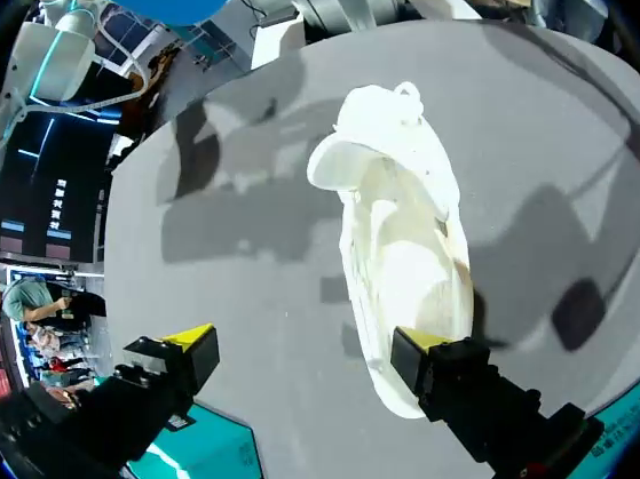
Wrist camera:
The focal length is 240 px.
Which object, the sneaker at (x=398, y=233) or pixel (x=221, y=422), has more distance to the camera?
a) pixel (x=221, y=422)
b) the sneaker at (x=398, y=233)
a
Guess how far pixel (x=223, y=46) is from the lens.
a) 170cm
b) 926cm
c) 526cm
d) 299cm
a
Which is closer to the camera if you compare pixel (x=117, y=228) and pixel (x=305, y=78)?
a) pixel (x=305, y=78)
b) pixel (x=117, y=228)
a
